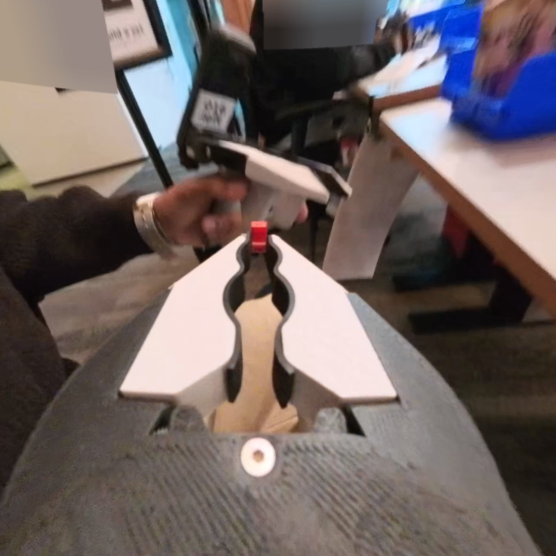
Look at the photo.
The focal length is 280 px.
Q1. Check whether point (318, 158) lies at a greater depth than the small red plastic lego brick at pixel (258, 235).
A1. yes

Q2. Check whether point (18, 116) lies at a greater depth than point (85, 175).
A2. no

Q3. Check whether point (39, 387) lies at a greater depth than point (461, 537).
A3. yes

Q4. Check whether point (190, 206) lies at a greater depth than point (218, 268).
A4. yes

Q5. How long would a straight line from the small red plastic lego brick at pixel (258, 235) to point (85, 175) be?
A5. 5111 millimetres

